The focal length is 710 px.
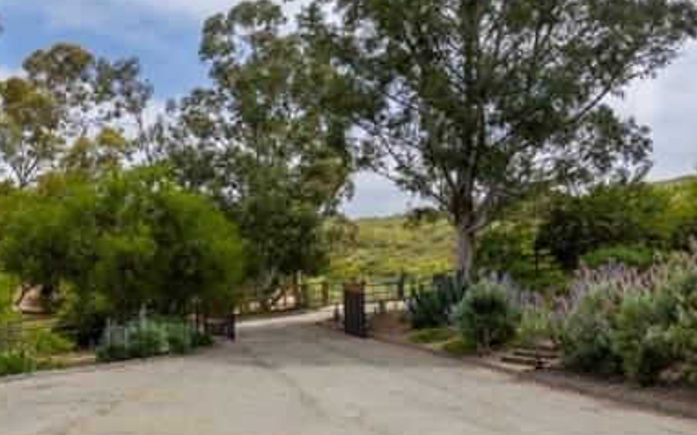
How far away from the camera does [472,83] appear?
1977cm

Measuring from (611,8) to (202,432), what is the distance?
16.9 meters

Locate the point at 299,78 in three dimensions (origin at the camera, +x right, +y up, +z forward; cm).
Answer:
(-224, 611, 3196)

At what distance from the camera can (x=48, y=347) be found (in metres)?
14.9

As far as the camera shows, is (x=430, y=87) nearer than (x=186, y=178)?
Yes

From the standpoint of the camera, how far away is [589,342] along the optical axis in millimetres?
10504

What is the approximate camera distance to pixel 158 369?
12322 millimetres

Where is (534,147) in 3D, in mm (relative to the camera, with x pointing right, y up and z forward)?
(5110, 1870, 20261)

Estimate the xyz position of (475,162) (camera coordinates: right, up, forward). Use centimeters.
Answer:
(348, 146, 2007)

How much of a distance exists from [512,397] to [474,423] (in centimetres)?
207

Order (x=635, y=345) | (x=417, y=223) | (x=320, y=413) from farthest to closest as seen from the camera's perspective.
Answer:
(x=417, y=223) → (x=635, y=345) → (x=320, y=413)

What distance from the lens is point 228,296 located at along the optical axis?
18.2 m

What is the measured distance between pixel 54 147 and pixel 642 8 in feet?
88.8

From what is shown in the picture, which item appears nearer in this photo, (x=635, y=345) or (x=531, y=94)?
(x=635, y=345)

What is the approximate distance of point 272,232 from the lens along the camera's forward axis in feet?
104

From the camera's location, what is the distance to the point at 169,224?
54.3 ft

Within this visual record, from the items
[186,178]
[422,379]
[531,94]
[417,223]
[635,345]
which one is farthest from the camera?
[186,178]

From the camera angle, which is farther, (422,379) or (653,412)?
(422,379)

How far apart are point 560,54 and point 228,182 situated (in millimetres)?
16514

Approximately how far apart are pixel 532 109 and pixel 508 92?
0.76 metres

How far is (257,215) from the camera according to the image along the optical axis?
31.3 meters

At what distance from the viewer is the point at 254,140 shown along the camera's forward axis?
106ft

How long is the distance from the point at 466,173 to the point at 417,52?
12.3ft
